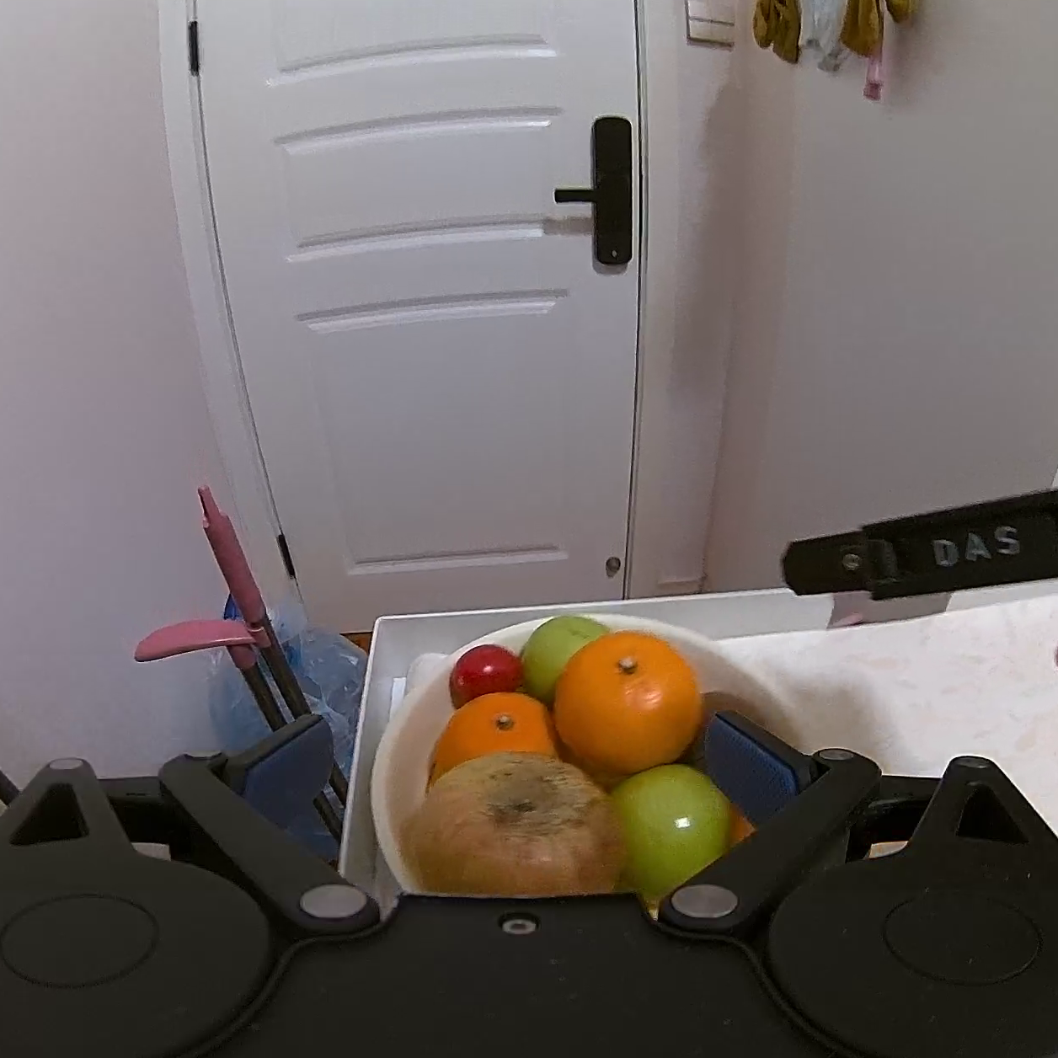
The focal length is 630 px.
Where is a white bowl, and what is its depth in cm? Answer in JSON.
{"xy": [729, 667], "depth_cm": 31.2}
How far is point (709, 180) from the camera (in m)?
0.915
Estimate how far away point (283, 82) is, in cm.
75.7
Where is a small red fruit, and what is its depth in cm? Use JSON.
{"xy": [488, 673], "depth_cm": 29.4}
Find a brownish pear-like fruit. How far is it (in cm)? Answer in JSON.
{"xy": [520, 825], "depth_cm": 18.8}
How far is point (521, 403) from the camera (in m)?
1.166
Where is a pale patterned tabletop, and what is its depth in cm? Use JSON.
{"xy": [949, 693], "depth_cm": 32.0}
